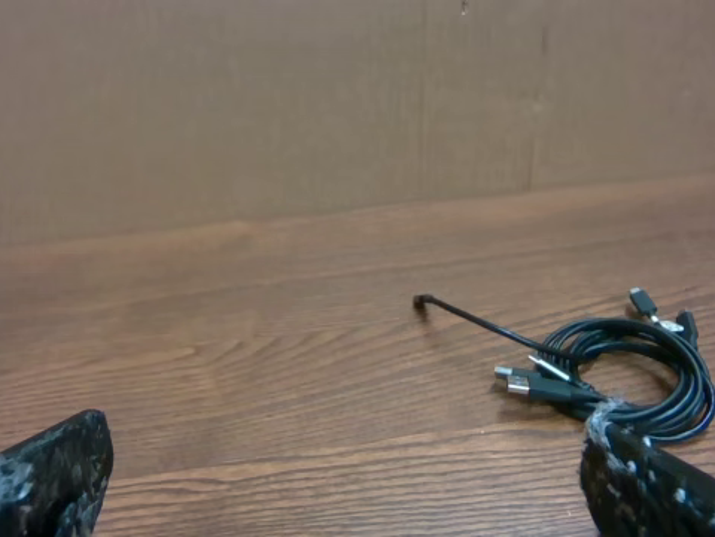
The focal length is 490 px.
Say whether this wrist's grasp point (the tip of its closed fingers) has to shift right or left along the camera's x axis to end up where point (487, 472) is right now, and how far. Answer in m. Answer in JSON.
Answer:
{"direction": "right", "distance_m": 0.077}

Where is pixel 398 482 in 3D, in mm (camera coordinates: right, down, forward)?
(23, 122, 276)

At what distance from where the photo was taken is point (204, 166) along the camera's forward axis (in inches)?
22.80

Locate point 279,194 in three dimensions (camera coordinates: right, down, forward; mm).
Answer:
(-98, -92, 607)

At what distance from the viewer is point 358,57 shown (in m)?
0.545

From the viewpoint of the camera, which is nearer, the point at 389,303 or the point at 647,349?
the point at 647,349

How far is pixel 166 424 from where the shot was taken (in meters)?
0.326

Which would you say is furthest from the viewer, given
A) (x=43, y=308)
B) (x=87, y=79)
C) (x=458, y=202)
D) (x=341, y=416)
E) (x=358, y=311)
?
(x=458, y=202)

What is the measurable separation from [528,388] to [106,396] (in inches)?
11.63

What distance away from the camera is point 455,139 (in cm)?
60.2

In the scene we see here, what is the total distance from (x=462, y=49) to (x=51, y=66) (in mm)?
450

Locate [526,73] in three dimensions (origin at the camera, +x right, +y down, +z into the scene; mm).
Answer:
(202, -232, 577)

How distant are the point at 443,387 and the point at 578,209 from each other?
1.146 feet

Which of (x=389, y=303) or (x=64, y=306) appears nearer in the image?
(x=389, y=303)

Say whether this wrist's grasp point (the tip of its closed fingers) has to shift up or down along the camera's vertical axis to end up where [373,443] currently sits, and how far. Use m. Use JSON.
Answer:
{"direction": "down", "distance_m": 0.075}

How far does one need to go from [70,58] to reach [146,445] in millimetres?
426

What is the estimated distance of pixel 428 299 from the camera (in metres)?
0.417

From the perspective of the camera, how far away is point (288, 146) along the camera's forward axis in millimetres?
581

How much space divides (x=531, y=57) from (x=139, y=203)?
0.501 metres

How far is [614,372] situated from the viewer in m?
0.342

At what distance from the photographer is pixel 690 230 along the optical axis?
0.516m

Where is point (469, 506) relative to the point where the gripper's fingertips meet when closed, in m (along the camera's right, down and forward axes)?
(0.063, 0.095, 0.166)

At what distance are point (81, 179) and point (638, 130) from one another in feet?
2.289

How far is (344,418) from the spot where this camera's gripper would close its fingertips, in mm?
235

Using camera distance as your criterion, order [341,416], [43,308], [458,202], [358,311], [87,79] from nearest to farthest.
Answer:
[341,416], [358,311], [43,308], [87,79], [458,202]

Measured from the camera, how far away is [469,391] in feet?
1.097
